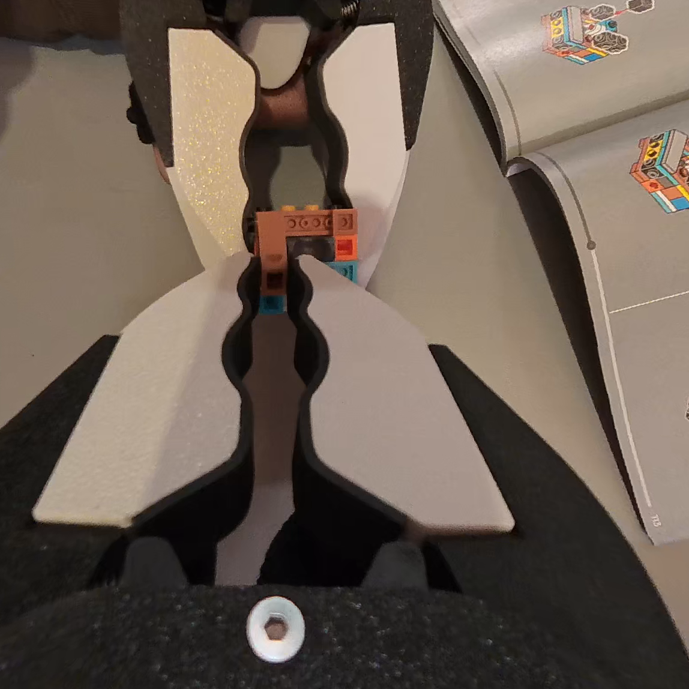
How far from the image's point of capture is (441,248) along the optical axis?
23.4 centimetres

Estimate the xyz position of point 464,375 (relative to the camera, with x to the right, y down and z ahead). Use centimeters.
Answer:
(2.1, 0.5, 9.4)

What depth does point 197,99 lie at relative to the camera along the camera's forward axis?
136 mm

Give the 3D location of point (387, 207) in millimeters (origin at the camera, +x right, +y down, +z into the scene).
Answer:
(14, -49, 165)

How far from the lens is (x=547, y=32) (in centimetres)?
21.8

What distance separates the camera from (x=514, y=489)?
76mm

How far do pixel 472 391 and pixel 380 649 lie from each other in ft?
0.16

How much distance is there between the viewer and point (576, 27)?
21.7 cm

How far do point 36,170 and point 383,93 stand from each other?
0.665 ft

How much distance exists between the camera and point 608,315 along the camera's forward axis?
8.07 inches

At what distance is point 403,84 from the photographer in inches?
6.09

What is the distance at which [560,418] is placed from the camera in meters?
0.23

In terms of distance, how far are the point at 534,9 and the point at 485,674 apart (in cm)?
26.3

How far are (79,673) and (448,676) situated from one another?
3.6 centimetres

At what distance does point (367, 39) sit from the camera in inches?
5.79

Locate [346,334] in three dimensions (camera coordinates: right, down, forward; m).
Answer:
(0.000, -0.003, 0.099)
